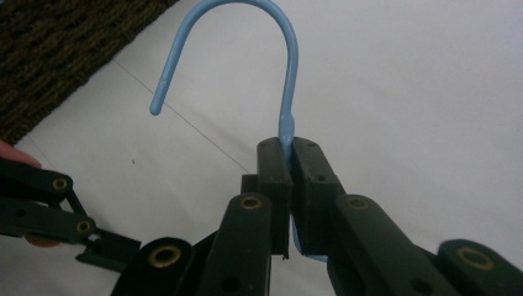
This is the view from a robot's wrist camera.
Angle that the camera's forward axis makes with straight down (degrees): 23
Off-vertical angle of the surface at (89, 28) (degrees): 9
